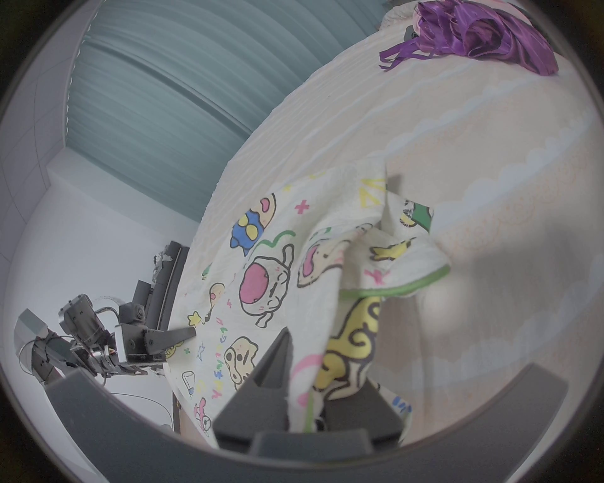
The surface at (x=336, y=151) lies at roughly 170 millimetres from the camera.
Between the surface at (x=271, y=212) and the surface at (x=200, y=174), the one that comes first in depth is the surface at (x=271, y=212).
The camera sees the surface at (x=325, y=219) at a depth of 122 millimetres.
